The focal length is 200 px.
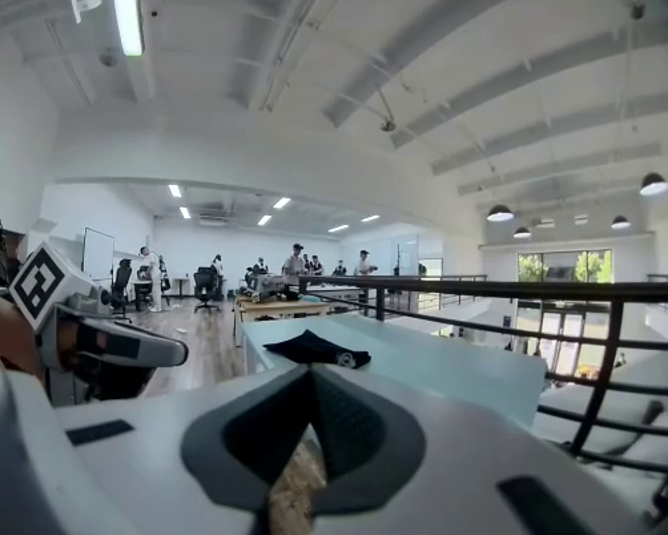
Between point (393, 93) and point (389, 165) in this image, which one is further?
point (389, 165)

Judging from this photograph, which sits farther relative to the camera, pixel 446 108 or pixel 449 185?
pixel 449 185

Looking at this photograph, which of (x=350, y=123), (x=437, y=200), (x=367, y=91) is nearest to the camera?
(x=367, y=91)

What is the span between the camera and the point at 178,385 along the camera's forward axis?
4.795 feet

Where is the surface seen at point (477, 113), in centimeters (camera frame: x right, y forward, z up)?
(266.1, 271.6, 273.5)

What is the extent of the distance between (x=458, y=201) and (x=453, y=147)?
243.5cm

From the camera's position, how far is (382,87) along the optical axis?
2.230 m

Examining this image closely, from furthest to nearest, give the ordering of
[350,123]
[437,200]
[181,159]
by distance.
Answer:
[437,200] > [350,123] > [181,159]

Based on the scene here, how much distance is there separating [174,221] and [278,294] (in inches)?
231.49

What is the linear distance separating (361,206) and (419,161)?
2.491m

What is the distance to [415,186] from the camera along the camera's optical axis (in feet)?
14.863

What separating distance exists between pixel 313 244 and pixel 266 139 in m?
3.512

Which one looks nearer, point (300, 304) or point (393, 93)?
point (300, 304)

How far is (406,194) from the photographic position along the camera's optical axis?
426.8 cm

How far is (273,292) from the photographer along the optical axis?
221.4cm

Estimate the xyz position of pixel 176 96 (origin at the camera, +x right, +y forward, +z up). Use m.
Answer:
(-2.173, 1.791, 2.451)

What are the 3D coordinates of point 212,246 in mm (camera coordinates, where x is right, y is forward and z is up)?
(-3997, 5880, 677)

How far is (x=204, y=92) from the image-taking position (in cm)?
196.0

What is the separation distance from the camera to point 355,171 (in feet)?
11.343

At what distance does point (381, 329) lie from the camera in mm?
1116

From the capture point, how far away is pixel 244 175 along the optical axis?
7.677 ft

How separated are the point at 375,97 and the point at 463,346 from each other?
11.686ft

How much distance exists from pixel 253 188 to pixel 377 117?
8.554 feet
